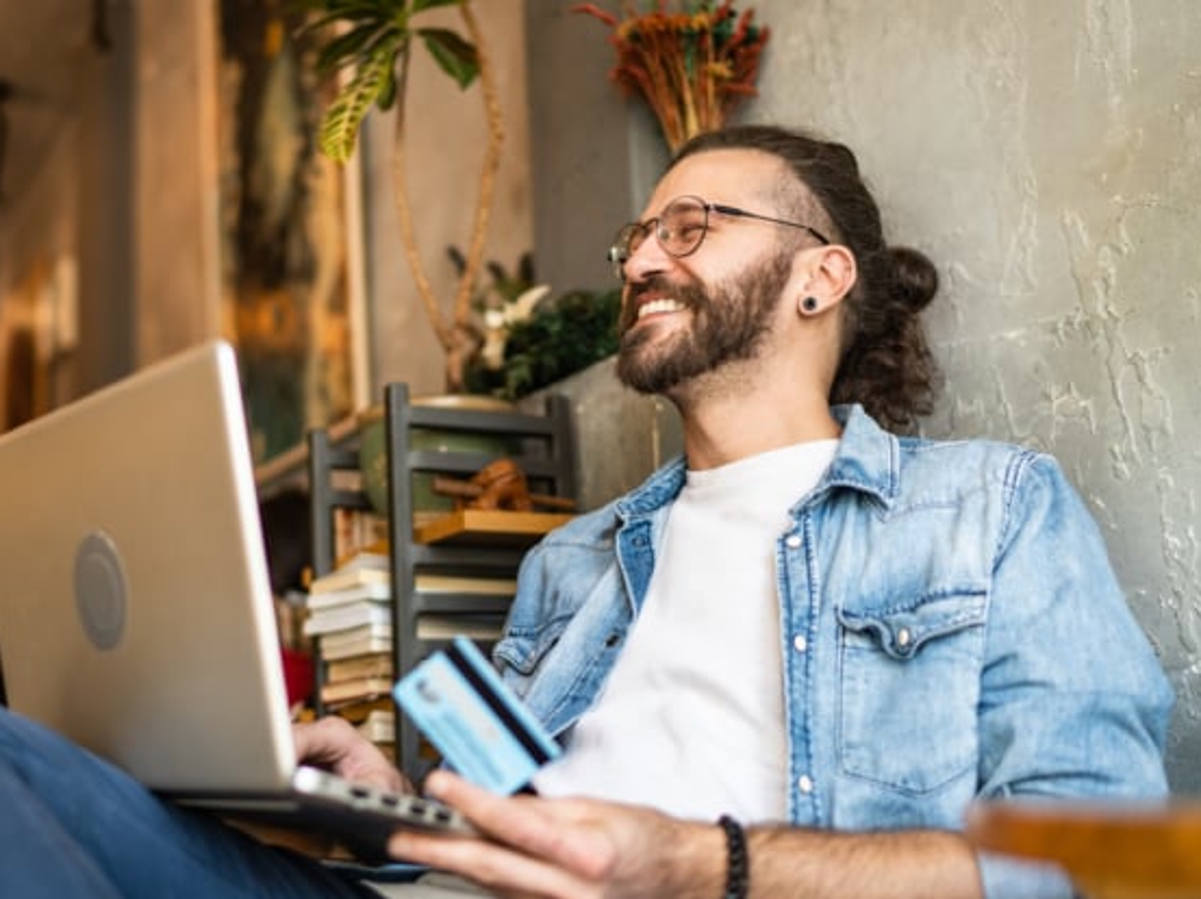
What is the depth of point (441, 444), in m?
2.795
